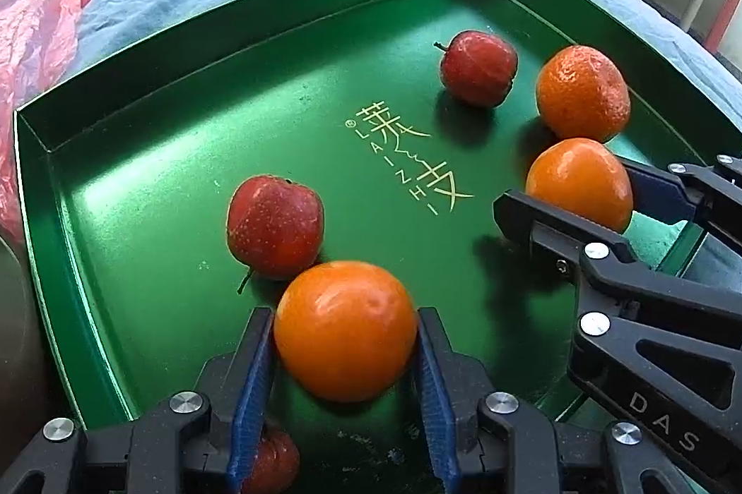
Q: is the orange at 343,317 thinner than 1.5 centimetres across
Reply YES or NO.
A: NO
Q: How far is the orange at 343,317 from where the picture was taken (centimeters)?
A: 9.5 centimetres or so.
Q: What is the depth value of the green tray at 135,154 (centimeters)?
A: About 18.1 centimetres from the camera.
